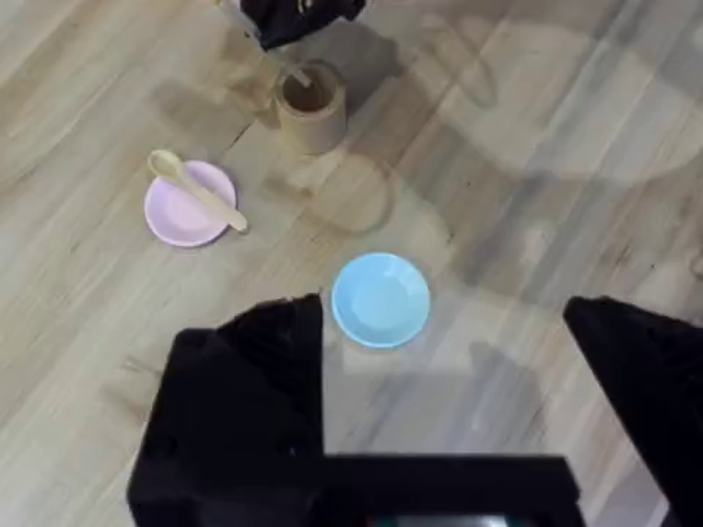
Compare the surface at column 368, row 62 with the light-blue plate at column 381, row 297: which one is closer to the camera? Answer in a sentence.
The light-blue plate at column 381, row 297 is nearer the lens.

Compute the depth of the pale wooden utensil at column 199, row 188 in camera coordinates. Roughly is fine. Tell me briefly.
0.45 metres.

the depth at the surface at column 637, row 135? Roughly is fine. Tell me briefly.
0.49 metres from the camera.

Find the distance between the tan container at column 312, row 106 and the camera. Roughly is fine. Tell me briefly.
Roughly 0.47 metres.

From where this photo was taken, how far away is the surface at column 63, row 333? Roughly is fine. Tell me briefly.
About 0.43 metres from the camera.

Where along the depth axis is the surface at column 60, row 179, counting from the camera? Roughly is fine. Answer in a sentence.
I'd say 0.47 metres.

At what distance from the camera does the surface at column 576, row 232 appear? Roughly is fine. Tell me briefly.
0.46 metres, roughly.

